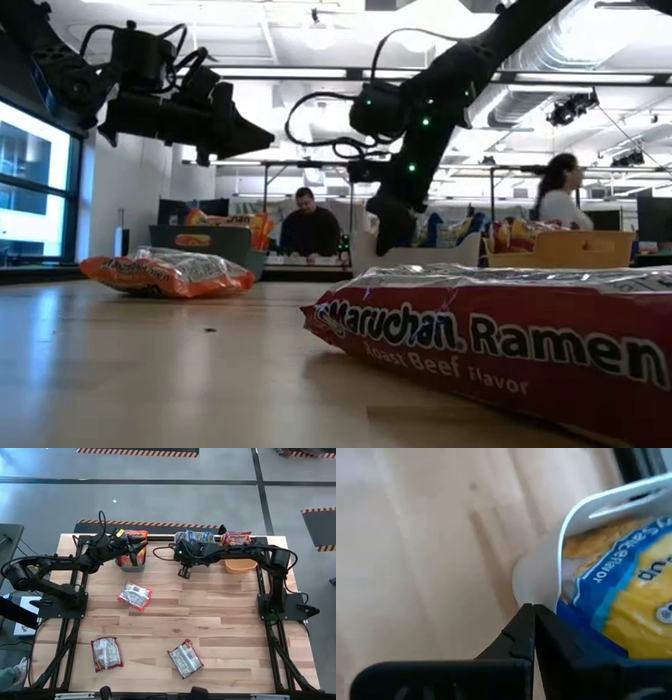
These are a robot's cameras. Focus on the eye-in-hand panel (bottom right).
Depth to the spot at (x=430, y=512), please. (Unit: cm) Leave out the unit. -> 14.9
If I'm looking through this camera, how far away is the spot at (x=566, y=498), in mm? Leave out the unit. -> 176
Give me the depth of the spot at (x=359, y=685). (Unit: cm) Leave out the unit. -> 3.7
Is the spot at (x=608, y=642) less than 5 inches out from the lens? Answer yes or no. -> Yes
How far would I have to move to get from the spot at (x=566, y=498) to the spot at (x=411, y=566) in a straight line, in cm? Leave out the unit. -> 12.4
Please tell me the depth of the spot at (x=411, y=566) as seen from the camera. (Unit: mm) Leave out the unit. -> 143
